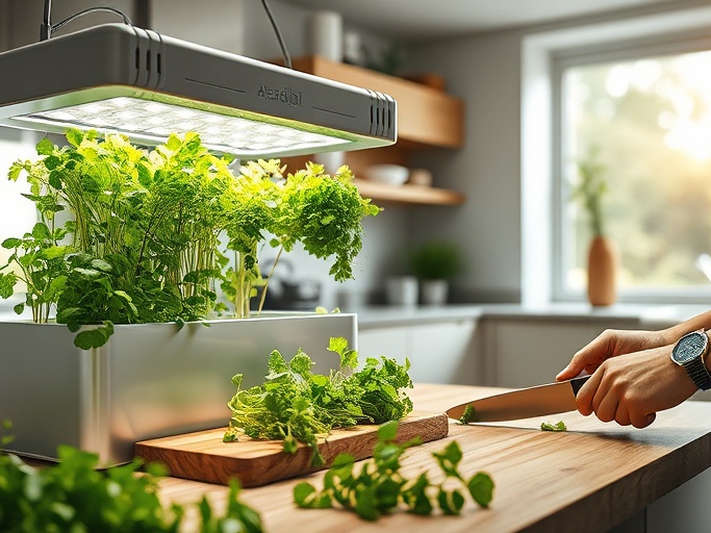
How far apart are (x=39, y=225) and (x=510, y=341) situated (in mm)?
2989

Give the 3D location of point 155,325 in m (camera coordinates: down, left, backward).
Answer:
(0.07, 0.24, -1.06)

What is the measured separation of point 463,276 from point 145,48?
3802 millimetres

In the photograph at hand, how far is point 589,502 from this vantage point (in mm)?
869

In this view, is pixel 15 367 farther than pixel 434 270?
No

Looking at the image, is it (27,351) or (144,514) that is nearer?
(144,514)

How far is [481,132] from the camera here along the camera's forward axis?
453 centimetres

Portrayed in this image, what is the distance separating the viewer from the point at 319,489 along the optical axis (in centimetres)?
92

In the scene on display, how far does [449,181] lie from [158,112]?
12.0ft

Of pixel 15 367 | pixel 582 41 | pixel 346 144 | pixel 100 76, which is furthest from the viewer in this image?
pixel 582 41

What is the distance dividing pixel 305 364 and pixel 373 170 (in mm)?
2972

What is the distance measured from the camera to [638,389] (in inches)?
44.5

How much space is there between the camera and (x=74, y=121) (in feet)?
3.74

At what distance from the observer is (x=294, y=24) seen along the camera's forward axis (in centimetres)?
403

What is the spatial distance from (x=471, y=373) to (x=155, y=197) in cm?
294

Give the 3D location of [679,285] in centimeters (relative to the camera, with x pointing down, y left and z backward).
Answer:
(9, -155, -419)

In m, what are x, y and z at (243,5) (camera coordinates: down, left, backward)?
(-1.05, 0.45, -3.54)

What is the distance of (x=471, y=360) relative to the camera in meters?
3.89

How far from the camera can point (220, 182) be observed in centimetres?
115

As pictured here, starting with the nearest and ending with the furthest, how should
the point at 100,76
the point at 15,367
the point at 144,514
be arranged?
the point at 144,514 → the point at 100,76 → the point at 15,367

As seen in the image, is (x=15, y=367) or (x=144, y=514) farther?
(x=15, y=367)

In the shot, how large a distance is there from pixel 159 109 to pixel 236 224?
0.63ft

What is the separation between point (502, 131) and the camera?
4.45 m
